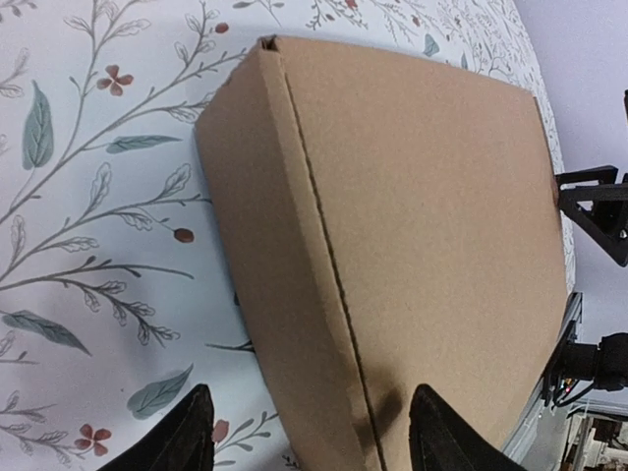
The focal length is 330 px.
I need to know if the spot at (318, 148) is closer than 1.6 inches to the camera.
no
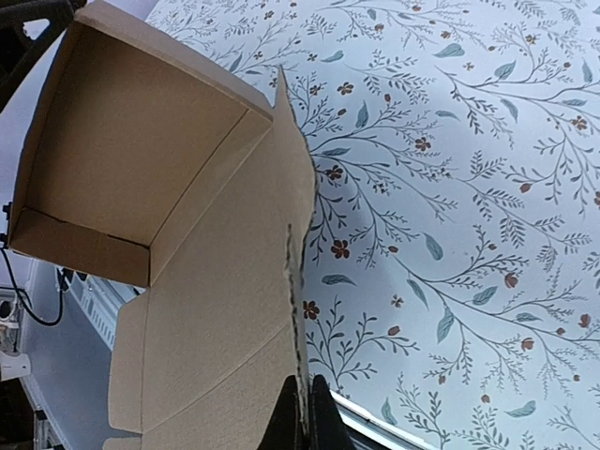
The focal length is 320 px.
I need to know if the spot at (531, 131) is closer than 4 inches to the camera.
no
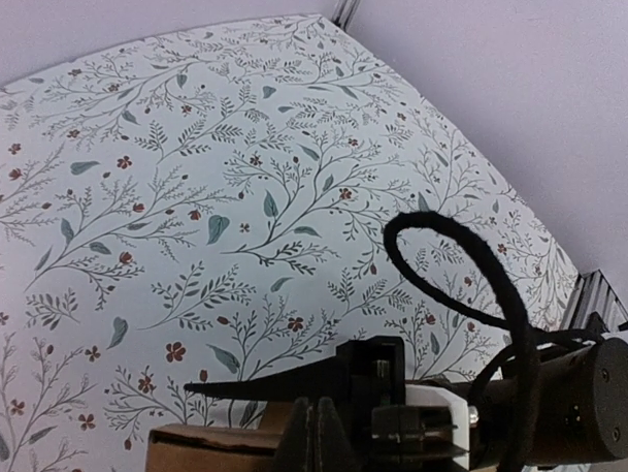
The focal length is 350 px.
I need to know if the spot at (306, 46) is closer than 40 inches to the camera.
yes
